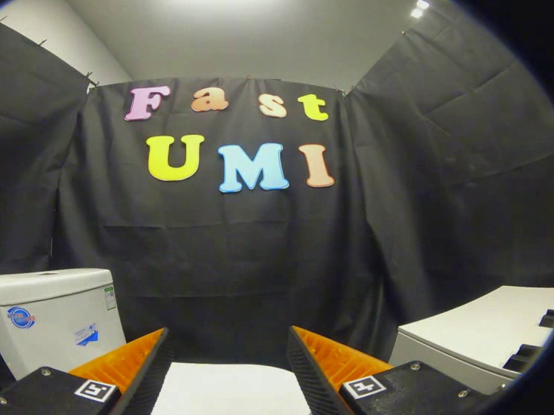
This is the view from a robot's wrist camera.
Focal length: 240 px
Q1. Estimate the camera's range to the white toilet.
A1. About 28.9 cm

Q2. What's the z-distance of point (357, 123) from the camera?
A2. About 151.8 cm

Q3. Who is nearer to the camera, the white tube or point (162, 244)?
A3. Not in view

